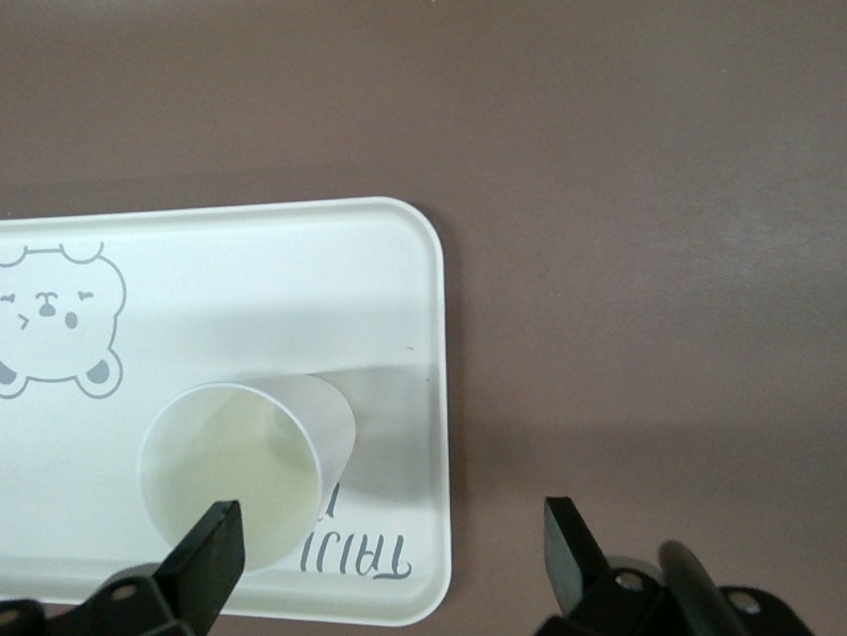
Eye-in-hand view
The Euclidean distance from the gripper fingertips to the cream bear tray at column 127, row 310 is 21 centimeters.
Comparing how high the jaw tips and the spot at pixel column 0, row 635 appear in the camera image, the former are higher.
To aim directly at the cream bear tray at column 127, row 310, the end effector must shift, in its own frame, up.
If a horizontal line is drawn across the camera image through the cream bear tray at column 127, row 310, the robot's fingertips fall below it.
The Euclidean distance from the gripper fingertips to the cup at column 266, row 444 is 14 centimeters.
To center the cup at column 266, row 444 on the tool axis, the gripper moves 8 centimeters left and 2 centimeters down.
